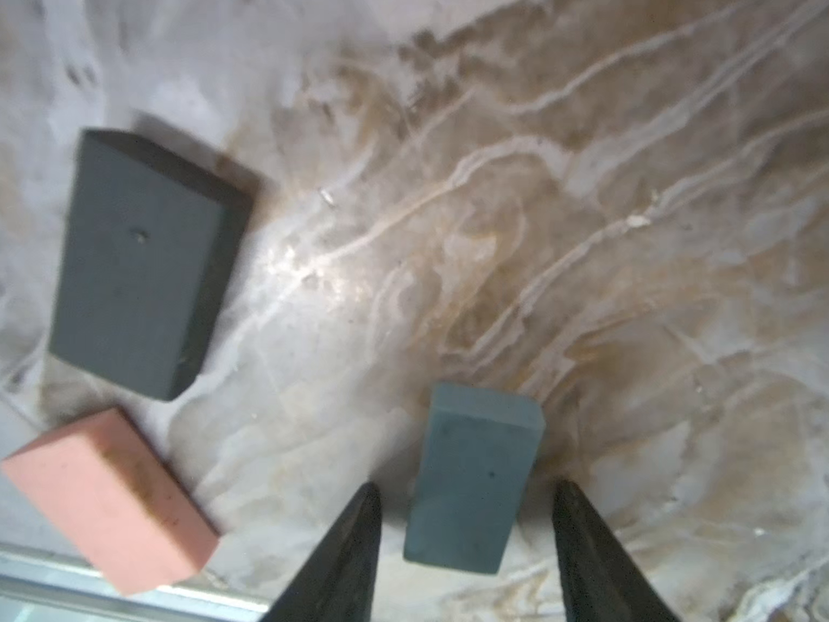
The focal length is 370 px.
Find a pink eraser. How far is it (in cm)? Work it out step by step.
Position in the image: (109, 501)
Edge pixels: (53, 430), (177, 582)
Apparent size = sqrt((177 - 53)^2 + (582 - 430)^2) = 196 px
Actual size ≈ 4.5 cm
Distance = focal length * actual size / apparent size = 370 * 4.5 / 196 = 8.5 cm
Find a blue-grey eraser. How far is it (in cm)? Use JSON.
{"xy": [473, 477], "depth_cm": 8.1}
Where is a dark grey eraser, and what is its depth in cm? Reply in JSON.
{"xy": [134, 264], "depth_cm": 6.6}
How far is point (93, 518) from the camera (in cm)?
8.7
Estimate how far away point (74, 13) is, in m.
0.06
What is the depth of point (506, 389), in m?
0.09
